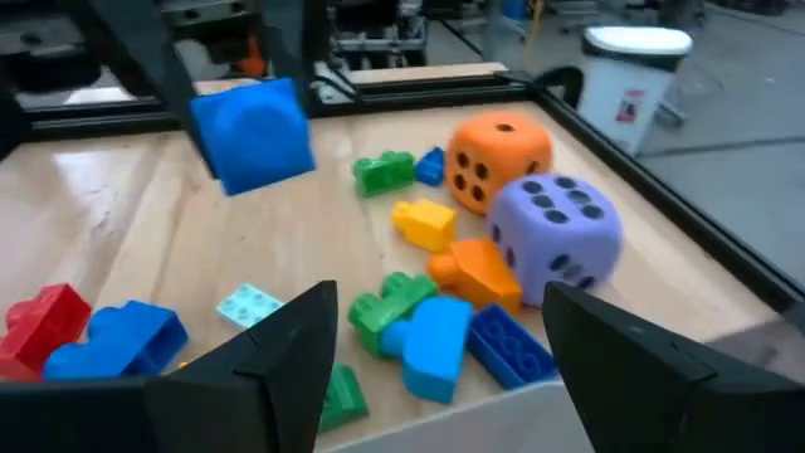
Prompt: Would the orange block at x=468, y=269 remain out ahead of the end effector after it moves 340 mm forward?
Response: no

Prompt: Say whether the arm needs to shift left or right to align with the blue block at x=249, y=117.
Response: I'd say left.

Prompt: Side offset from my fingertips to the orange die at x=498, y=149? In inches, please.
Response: 2.9 in to the right.

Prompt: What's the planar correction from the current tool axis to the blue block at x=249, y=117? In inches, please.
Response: Aligning the claw with the blue block at x=249, y=117 in the gripper's frame takes 2.1 in to the left and 1.8 in up.

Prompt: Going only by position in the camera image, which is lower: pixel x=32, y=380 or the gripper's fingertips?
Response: In the camera image, pixel x=32, y=380 appears lower than the gripper's fingertips.

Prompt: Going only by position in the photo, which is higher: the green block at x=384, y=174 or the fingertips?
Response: The green block at x=384, y=174 is higher in the photo.

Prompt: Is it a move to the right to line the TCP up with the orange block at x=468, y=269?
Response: yes

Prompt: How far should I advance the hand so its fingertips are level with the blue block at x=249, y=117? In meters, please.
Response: Estimated 0.017 m.

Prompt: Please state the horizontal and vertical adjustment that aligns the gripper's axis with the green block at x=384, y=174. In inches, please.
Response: Aligning the claw with the green block at x=384, y=174 in the end effector's frame takes 1.3 in to the left and 1.7 in down.

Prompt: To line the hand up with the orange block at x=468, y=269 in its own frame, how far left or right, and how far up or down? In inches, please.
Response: The gripper should go 1.5 in to the right and 3.4 in down.

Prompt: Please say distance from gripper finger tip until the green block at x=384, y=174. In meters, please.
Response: 0.338 m, roughly.

